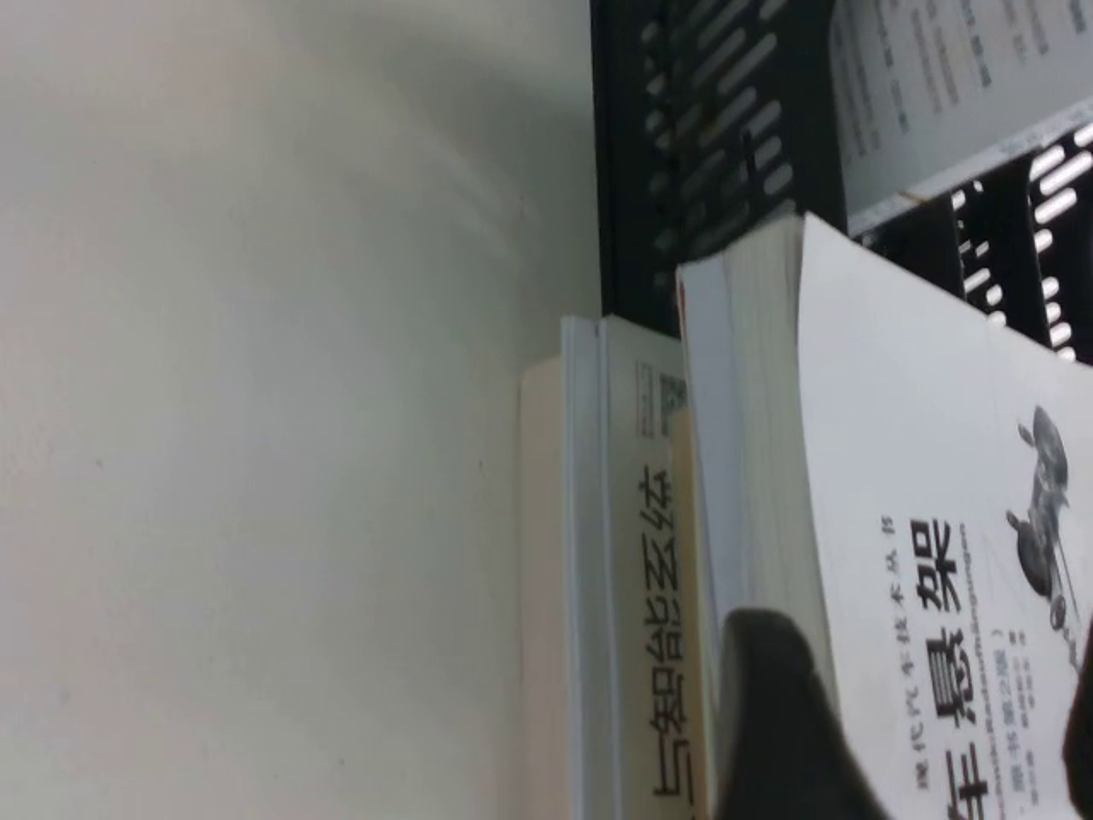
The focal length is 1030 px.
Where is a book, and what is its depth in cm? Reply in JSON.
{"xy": [608, 716], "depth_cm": 29.1}
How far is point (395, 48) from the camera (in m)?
0.35
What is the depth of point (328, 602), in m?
0.29
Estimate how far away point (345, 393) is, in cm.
30.6
